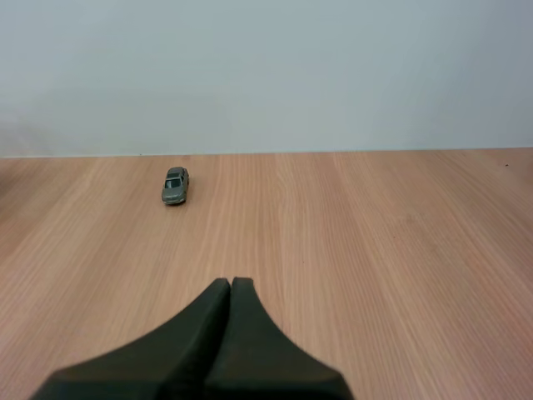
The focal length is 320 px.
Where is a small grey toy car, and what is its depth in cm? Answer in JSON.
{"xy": [176, 182], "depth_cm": 38.4}
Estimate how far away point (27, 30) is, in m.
0.383
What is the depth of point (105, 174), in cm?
43.8
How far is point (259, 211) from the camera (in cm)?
36.8
